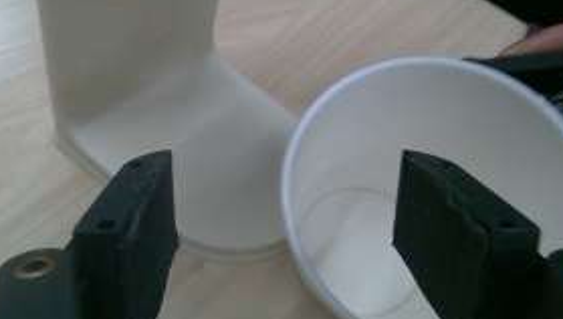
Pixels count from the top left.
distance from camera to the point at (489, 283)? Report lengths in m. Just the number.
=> 0.08
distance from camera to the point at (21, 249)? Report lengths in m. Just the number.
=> 0.17
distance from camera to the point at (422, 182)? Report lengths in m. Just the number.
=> 0.10
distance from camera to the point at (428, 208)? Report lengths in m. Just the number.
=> 0.09
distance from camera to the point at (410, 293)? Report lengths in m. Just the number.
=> 0.21
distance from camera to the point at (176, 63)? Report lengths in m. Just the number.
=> 0.23
